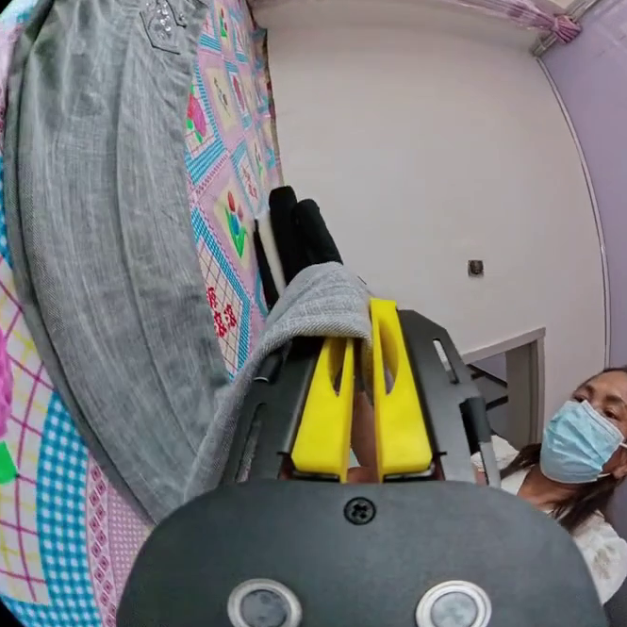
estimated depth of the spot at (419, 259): 1.091 meters
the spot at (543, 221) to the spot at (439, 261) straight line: 0.710 meters
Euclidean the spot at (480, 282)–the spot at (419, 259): 0.338 meters
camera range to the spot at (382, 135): 1.030 meters
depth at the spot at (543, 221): 1.013 meters
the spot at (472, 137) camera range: 0.982 meters
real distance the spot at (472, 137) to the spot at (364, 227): 0.759 meters
